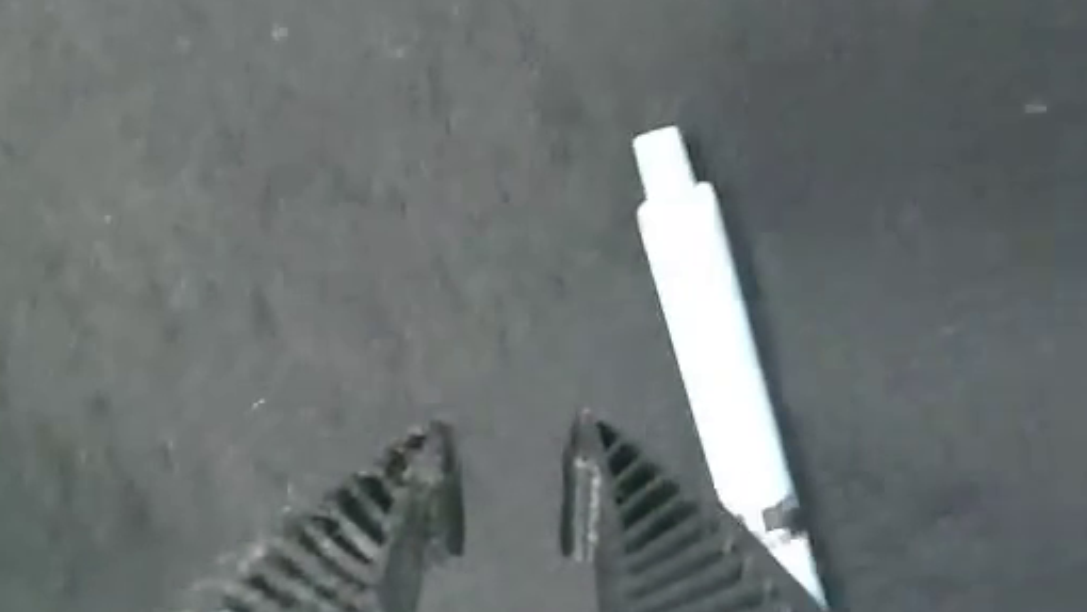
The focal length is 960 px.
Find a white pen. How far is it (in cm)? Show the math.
Location: (715, 359)
Edges: (682, 384), (761, 362)
Size in pixels = √((761 − 682)² + (384 − 362)²) = 82 px
Real size ≈ 1.4 cm
Distance from the camera = focal length × real size / size in pixels = 960 × 1.4 / 82 = 16.4 cm
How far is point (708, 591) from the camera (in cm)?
9.7
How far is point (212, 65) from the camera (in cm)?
16.6
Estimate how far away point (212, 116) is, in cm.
16.8
